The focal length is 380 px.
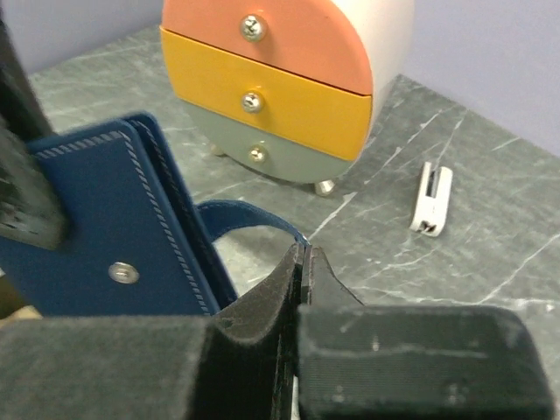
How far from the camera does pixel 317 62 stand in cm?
32.8

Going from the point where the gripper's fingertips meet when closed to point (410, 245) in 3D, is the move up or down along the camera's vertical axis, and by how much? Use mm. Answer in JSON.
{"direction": "down", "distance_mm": 24}

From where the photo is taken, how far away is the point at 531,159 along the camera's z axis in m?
0.527

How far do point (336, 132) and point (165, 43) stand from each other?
19.4 centimetres

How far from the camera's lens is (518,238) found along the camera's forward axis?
44.7 centimetres

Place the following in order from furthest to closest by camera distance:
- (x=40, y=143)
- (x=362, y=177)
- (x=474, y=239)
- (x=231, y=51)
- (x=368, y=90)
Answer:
(x=362, y=177) > (x=474, y=239) > (x=231, y=51) > (x=368, y=90) > (x=40, y=143)

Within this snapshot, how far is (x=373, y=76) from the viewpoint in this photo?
12.63 inches

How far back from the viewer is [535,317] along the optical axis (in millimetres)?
387

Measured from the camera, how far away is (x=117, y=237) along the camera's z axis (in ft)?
0.465

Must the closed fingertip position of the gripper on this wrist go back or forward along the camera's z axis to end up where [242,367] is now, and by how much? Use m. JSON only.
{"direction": "back", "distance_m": 0.100}

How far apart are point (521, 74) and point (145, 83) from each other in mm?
564

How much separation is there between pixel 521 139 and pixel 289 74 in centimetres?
42.2

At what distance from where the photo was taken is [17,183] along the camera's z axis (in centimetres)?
13.0

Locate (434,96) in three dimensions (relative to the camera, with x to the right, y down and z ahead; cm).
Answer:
(26.0, -19.1, 61.2)

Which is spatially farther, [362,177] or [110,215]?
[362,177]

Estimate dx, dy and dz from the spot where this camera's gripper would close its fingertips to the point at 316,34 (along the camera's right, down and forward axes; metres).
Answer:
(0.019, -0.163, 0.162)

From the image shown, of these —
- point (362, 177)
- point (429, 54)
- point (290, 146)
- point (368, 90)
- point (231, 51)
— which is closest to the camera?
point (368, 90)

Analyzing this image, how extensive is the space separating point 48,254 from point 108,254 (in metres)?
0.021

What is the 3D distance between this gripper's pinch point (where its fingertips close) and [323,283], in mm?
45

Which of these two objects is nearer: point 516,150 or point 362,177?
point 362,177

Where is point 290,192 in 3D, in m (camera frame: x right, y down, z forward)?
(0.014, -0.023, 0.487)

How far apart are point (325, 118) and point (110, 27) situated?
51.4 cm

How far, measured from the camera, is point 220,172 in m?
0.506

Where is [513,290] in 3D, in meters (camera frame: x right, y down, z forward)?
(0.266, 0.093, 0.405)

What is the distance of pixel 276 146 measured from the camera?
42.7cm

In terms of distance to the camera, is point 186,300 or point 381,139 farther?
point 381,139

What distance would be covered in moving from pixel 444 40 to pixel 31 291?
2.008 feet
